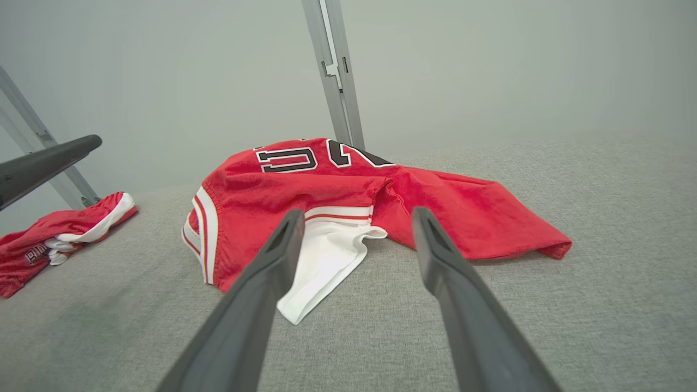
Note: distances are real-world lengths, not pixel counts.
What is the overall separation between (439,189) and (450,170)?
0.358 ft

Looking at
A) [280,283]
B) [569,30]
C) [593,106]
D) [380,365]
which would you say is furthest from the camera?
[593,106]

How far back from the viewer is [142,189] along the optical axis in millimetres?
929

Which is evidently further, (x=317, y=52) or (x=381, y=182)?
(x=317, y=52)

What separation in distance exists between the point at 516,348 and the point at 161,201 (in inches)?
21.77

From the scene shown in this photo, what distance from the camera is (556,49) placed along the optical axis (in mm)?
563

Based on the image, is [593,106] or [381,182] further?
[593,106]

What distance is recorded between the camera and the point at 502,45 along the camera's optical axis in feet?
1.889

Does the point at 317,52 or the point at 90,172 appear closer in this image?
the point at 317,52

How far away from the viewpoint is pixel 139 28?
0.644m

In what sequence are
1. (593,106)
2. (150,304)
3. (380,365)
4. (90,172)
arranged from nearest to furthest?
(380,365), (150,304), (593,106), (90,172)

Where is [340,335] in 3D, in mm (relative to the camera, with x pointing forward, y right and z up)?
(194, -5, -102)

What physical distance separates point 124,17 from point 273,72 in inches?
15.35

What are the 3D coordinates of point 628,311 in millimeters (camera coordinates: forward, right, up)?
(169, 186, -78)

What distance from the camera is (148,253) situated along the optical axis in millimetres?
327

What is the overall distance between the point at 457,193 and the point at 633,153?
24.9 centimetres

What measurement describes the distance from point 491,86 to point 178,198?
0.698m

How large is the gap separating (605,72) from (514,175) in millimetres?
514

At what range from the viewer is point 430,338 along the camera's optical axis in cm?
18.0

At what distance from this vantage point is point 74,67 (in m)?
0.709

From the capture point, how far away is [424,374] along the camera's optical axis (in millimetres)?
164

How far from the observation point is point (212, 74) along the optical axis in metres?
0.687

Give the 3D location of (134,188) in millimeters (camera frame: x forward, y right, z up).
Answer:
(929, -751, 21)
